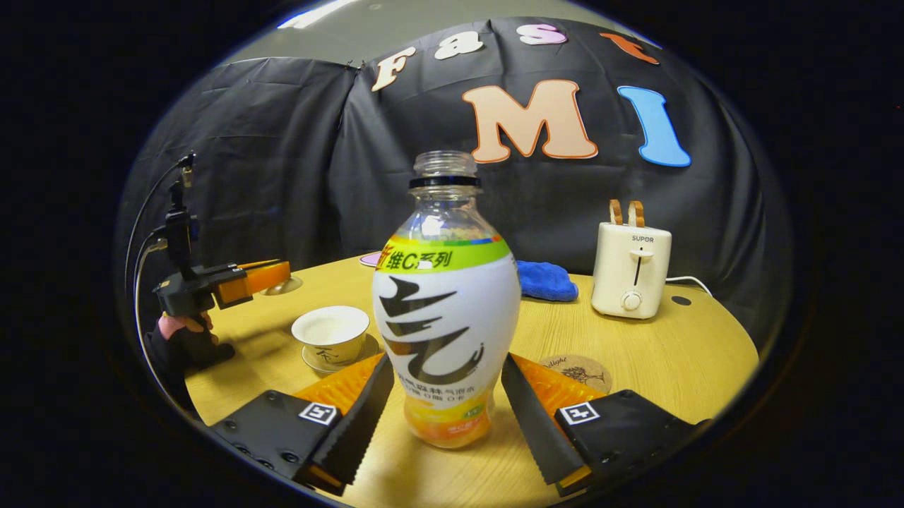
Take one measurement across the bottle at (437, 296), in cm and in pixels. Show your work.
Real span: about 5.9 cm
Endpoints: (373, 286), (517, 310)
Span in pixels = sqrt((517 - 373)^2 + (310 - 286)^2) = 146 px
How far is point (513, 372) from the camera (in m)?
0.117
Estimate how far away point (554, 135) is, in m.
0.516
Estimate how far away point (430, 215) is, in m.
0.089
